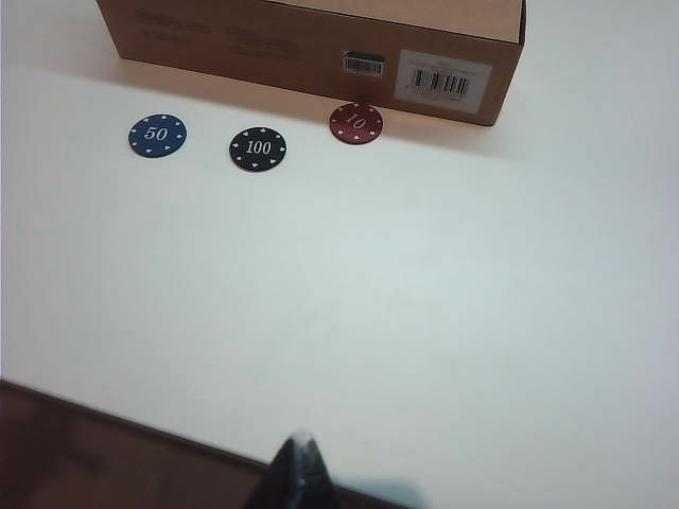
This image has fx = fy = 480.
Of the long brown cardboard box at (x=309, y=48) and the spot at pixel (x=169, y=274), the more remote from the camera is the long brown cardboard box at (x=309, y=48).
